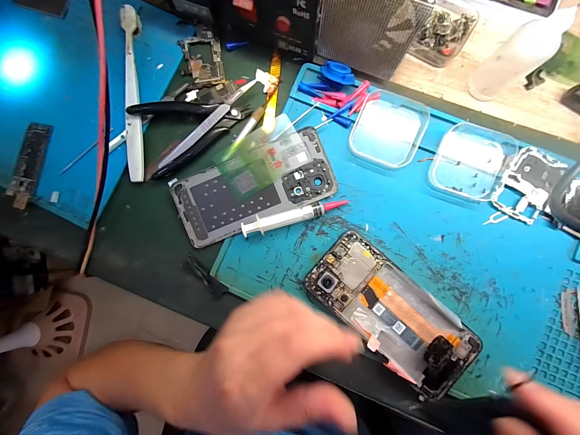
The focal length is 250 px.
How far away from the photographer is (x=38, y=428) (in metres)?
0.222

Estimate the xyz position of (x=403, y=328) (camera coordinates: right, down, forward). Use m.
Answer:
(0.107, 0.104, 0.230)

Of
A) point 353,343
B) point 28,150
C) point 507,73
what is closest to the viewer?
point 353,343

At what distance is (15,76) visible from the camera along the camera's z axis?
0.876 ft

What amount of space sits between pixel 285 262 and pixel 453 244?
0.538ft

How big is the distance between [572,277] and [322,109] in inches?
11.19

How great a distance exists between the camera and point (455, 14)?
246mm

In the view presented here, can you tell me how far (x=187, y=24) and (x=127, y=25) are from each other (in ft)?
0.198

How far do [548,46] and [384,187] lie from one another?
15.7 centimetres

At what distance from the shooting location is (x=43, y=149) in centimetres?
26.3

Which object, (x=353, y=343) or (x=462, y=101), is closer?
(x=353, y=343)

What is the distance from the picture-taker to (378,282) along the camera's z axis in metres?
0.234

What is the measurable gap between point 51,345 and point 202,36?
4.167ft

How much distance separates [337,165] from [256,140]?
8.5 cm

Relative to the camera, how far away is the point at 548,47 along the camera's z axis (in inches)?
7.47

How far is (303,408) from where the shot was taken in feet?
0.492

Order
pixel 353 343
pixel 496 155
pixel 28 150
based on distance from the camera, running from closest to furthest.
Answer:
pixel 353 343
pixel 496 155
pixel 28 150

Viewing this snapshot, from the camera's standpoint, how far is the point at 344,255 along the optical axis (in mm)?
236

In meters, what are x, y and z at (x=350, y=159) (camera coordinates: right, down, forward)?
(0.061, -0.058, 0.248)

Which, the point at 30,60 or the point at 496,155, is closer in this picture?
the point at 496,155

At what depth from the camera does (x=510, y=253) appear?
234mm

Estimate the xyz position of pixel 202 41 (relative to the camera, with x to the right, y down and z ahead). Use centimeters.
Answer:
(-9.3, -18.9, 26.3)

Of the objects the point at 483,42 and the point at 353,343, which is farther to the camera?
the point at 483,42
